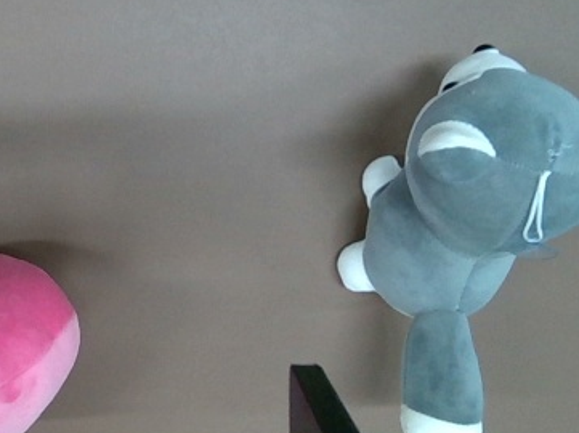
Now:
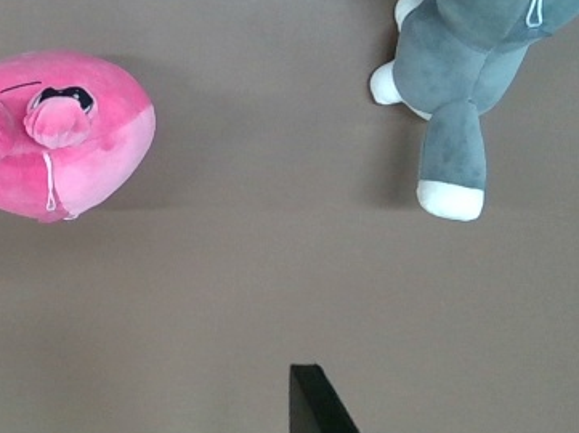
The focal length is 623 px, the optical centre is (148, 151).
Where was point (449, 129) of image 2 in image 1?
[435, 346]
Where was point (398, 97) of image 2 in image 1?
[371, 286]
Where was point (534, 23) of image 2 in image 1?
[533, 238]
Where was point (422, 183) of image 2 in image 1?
[406, 411]
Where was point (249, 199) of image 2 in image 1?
[201, 400]
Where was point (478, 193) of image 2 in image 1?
[475, 428]
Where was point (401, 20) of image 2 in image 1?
[371, 194]
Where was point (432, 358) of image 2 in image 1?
out of view
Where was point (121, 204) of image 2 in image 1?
[48, 411]
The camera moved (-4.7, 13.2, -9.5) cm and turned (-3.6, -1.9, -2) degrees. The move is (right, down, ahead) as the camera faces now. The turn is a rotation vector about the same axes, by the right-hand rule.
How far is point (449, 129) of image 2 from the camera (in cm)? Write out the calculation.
Match in image 1: (435, 346)
Lens distortion: small
Corrected for the turn = (435, 346) rotated by (3.6, 1.9, 2) degrees = (449, 317)
Parallax in y = 317 − 129 = 188 px
Pixels from centre = 317 − 151 = 166 px
Depth = (focal length × move down − pixels from centre × move ahead) / parallax = (623 × 13.2 − 166 × (-9.5)) / 188 = (8223.6 − (-1577)) / 188 = 9800.6 / 188 = 52.1 cm
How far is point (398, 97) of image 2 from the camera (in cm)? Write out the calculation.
Match in image 1: (371, 286)
Lens distortion: small
Corrected for the turn = (371, 286) rotated by (3.6, 1.9, 2) degrees = (388, 255)
Parallax in y = 255 − 97 = 158 px
Pixels from centre = 255 − 151 = 104 px
Depth = (focal length × move down − pixels from centre × move ahead) / parallax = (623 × 13.2 − 104 × (-9.5)) / 158 = (8223.6 − (-988)) / 158 = 9211.6 / 158 = 58.3 cm
